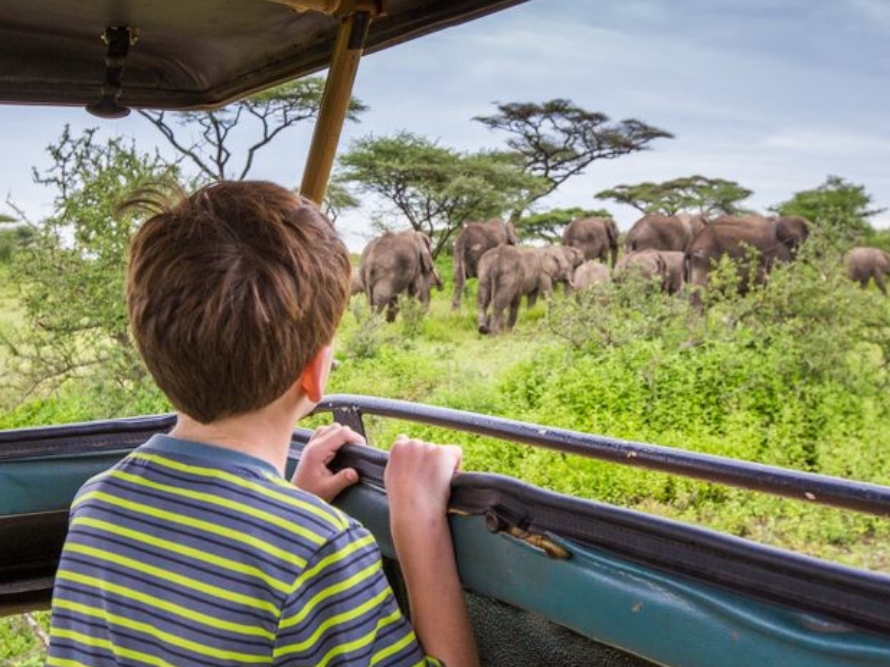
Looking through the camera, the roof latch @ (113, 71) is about 1.95 meters away.
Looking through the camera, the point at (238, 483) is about 1.24 meters away.
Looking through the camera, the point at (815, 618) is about 1.11 meters away.
